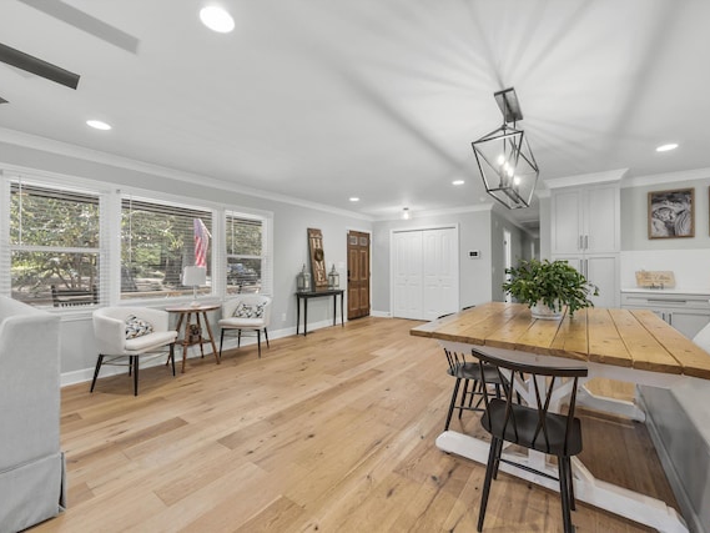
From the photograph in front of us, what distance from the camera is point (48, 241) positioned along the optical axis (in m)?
3.20

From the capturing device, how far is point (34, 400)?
5.09 ft

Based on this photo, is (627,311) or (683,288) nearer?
(627,311)

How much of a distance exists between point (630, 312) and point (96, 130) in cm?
484

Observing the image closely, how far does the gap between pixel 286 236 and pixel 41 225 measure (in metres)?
2.96

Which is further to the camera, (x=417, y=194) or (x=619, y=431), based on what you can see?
(x=417, y=194)

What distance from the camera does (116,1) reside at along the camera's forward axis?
150 centimetres

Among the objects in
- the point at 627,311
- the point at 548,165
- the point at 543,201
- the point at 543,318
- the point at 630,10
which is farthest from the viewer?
the point at 543,201

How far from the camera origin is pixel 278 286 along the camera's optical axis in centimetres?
535

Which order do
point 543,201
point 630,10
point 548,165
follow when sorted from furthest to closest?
point 543,201 → point 548,165 → point 630,10

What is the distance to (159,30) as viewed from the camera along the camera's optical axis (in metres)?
1.67

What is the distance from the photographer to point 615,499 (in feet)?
4.80

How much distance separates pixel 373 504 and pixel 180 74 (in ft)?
8.98

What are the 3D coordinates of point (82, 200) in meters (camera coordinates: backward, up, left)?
(-3.43, 0.70, 2.85)

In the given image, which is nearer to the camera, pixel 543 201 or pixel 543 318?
pixel 543 318

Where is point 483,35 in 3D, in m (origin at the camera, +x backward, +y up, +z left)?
(-1.65, 1.22, -0.68)

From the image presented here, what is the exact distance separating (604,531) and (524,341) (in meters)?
0.87

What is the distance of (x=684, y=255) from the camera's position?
397cm

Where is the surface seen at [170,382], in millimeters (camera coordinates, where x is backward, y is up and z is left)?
(-3294, -1182, 1872)

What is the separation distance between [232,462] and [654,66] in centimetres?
352

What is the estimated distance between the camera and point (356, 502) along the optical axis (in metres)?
1.60

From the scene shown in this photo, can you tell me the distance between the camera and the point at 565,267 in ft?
6.67

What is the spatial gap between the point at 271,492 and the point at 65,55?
8.91ft
